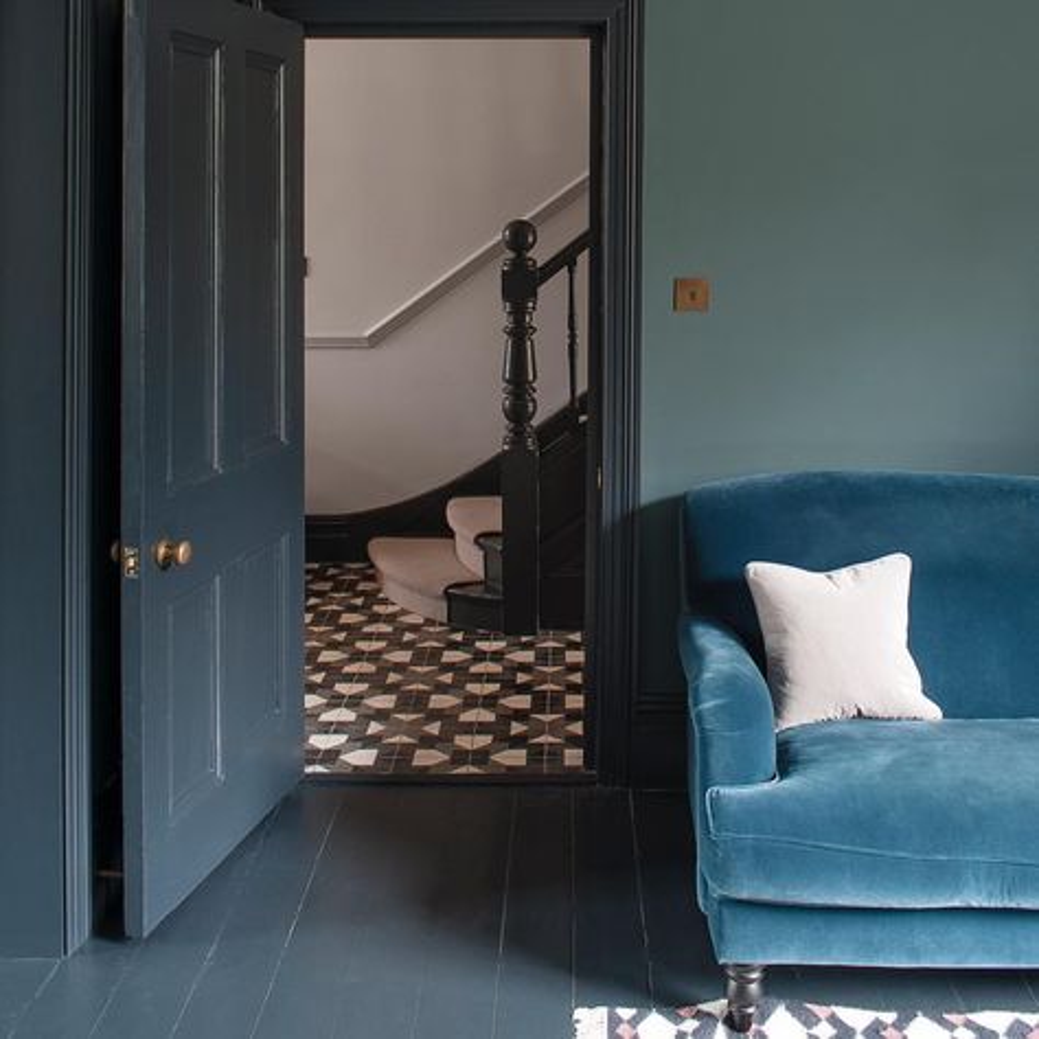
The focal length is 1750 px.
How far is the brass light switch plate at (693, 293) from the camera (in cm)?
448.0
